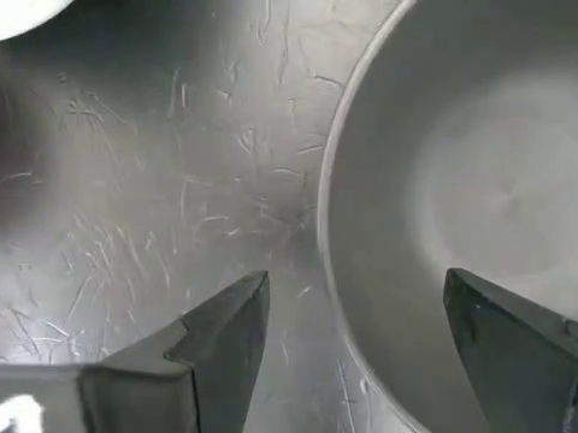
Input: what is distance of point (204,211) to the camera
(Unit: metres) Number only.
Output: 0.176
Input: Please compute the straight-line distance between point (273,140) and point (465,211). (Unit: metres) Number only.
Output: 0.085
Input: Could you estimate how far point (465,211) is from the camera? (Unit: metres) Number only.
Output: 0.154
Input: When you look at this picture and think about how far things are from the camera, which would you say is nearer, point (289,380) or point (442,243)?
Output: point (442,243)
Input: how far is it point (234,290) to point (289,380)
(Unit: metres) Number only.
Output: 0.111
